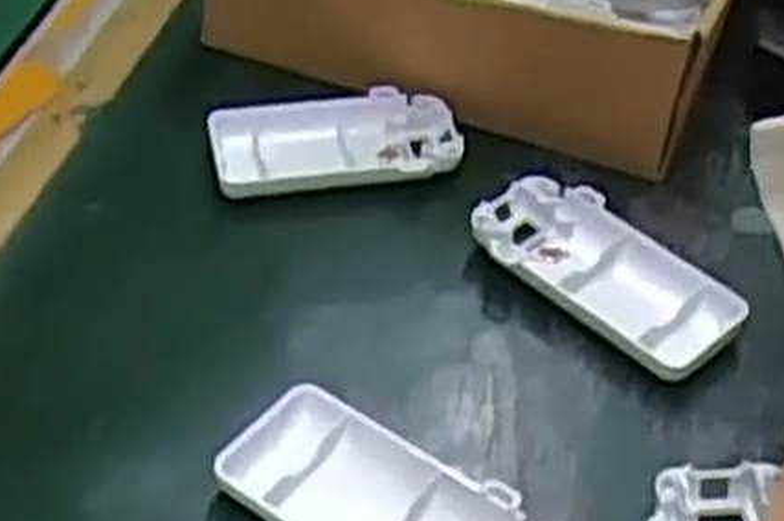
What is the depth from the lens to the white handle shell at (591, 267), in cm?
46.1
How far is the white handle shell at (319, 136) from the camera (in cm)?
51.3
